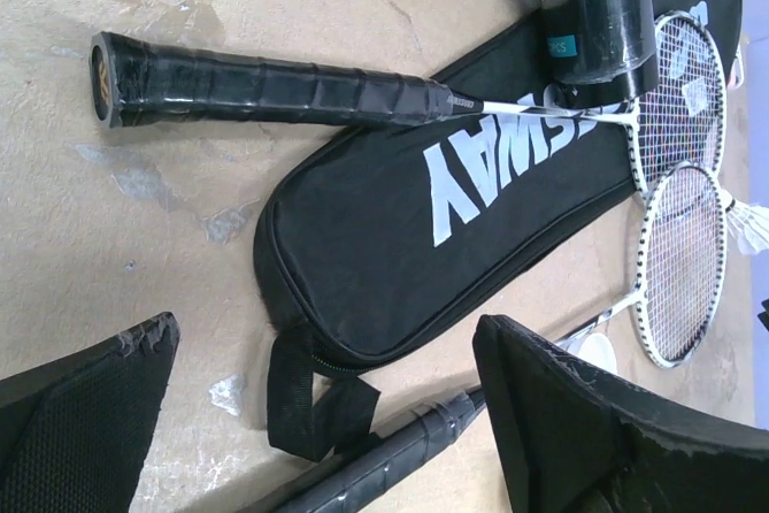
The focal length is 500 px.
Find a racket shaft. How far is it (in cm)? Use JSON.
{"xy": [174, 84], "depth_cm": 16.3}
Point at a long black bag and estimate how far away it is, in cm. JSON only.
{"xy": [417, 213], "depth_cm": 26.2}
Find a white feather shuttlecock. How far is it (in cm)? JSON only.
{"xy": [755, 228], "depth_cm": 56.0}
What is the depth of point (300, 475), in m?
0.213
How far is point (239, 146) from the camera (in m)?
0.211
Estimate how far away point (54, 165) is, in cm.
16.8
